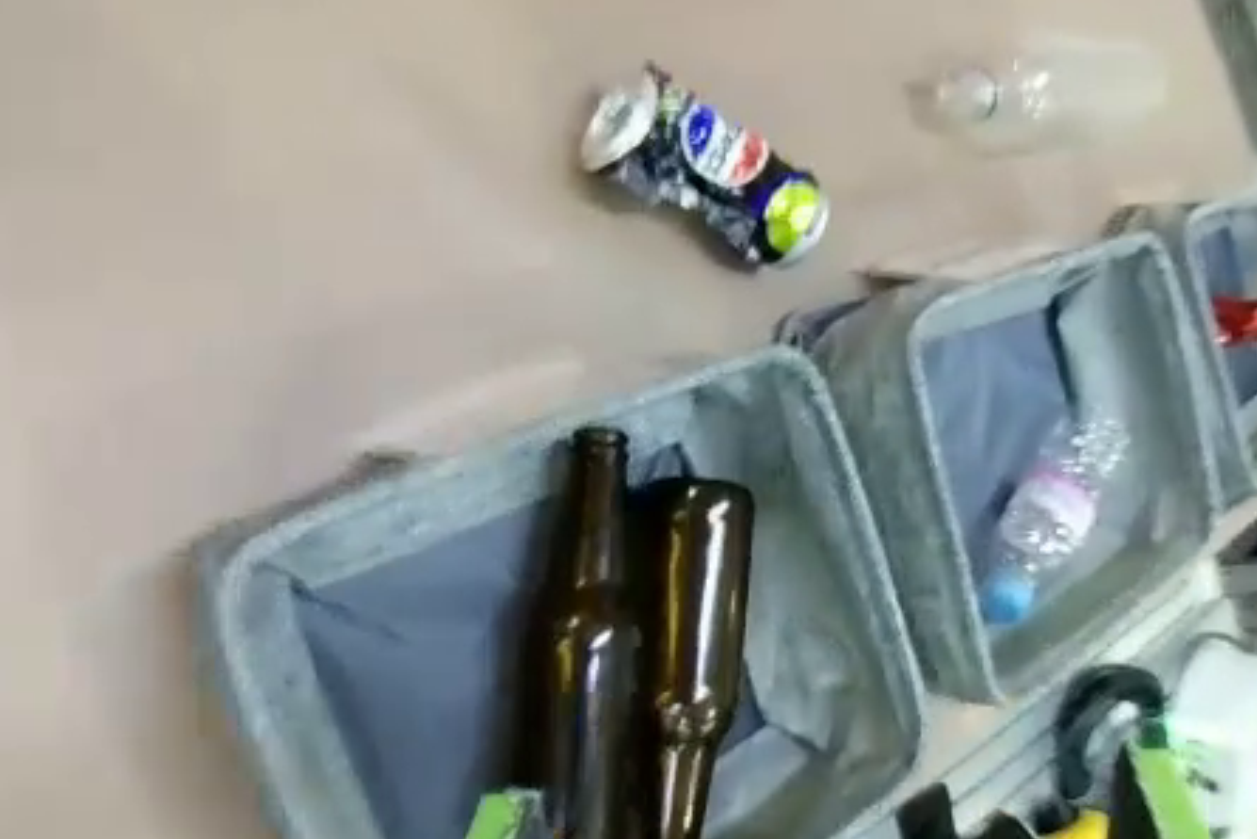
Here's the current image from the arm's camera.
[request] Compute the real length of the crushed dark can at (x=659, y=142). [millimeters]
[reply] 131 mm
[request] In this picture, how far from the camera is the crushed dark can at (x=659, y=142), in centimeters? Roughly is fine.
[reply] 48 cm
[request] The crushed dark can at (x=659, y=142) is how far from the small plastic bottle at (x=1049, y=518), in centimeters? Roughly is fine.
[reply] 32 cm
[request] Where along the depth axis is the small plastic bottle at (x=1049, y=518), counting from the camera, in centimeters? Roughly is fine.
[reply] 60 cm
